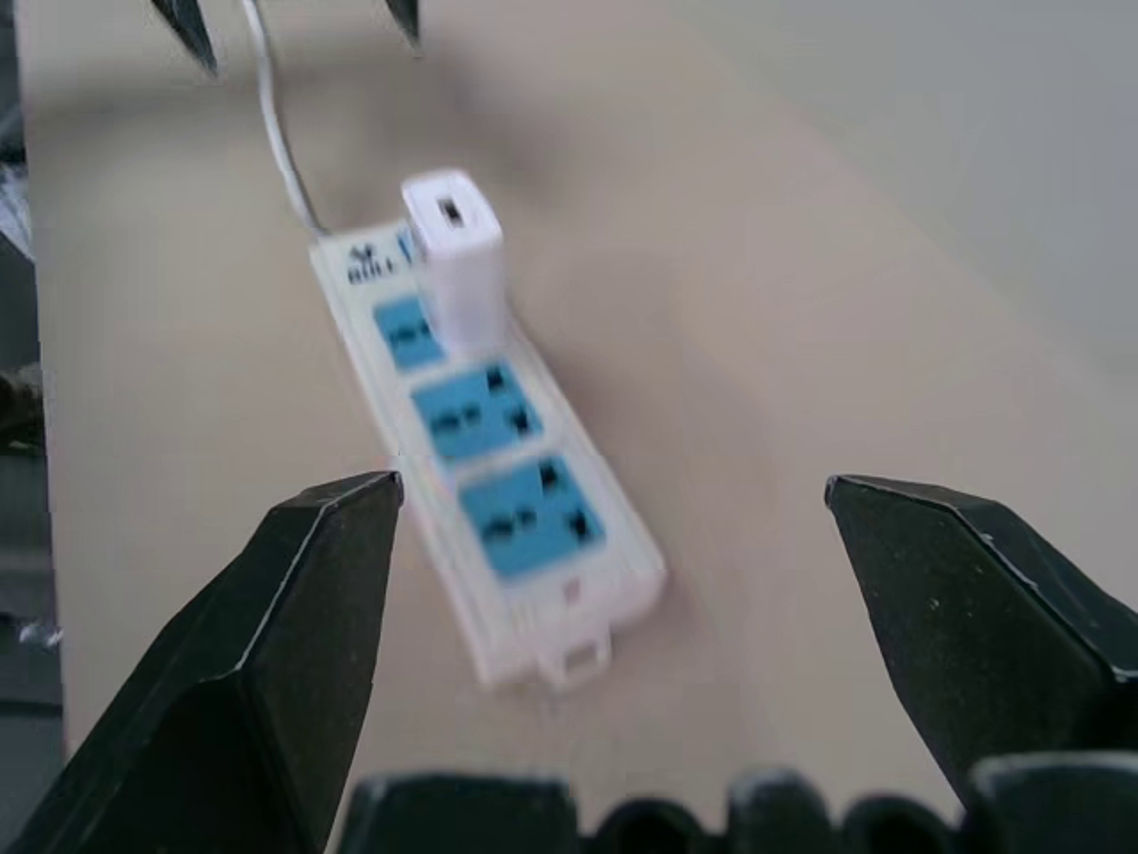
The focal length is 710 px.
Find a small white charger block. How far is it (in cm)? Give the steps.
Position in the image: (456, 230)
Endpoints: (444, 172), (477, 352)
Size in the image = √((477 − 444)² + (352 − 172)²) = 183 px
Real size ≈ 5.8 cm
Depth = focal length × real size / size in the image = 710 × 5.8 / 183 = 22.5 cm
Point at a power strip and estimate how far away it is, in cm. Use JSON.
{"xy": [546, 559], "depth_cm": 19.7}
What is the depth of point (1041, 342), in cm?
30.8
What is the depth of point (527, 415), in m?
0.225
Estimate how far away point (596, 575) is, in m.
0.195
